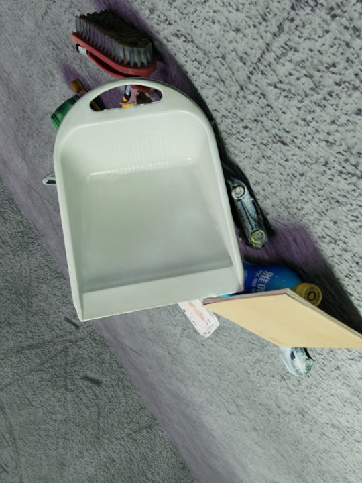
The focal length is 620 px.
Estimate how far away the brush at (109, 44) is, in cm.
82.9
